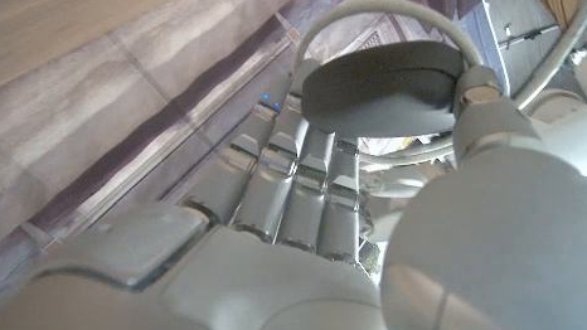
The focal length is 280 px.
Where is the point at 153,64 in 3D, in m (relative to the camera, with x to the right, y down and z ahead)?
(-0.269, -0.178, 0.575)

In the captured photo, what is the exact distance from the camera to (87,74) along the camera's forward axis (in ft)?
1.747

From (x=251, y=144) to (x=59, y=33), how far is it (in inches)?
19.57

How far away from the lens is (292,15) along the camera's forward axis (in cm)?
68.7

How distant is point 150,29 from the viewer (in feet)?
1.886

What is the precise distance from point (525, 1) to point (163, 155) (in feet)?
6.982

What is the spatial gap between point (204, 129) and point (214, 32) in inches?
7.61

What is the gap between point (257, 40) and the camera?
2.142ft

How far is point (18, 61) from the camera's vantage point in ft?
1.469

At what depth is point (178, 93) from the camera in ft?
1.939

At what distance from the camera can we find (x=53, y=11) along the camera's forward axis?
0.399 metres

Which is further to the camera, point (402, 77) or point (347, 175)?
point (347, 175)

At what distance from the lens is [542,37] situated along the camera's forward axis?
1.638m

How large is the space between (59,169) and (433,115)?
1.988ft

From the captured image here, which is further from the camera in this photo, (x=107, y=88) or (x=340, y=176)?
(x=107, y=88)

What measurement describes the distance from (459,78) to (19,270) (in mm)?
677

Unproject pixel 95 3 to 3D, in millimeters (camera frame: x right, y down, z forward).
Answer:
(-284, -215, 440)

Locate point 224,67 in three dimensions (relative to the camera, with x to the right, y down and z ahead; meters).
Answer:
(-0.144, -0.193, 0.626)

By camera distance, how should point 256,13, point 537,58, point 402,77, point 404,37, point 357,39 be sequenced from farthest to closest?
point 537,58 > point 404,37 > point 357,39 > point 256,13 > point 402,77

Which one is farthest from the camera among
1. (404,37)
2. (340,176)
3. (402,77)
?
(404,37)

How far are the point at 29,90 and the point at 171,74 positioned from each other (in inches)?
8.48

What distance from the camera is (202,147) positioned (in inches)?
23.77

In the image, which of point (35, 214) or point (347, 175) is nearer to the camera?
point (347, 175)
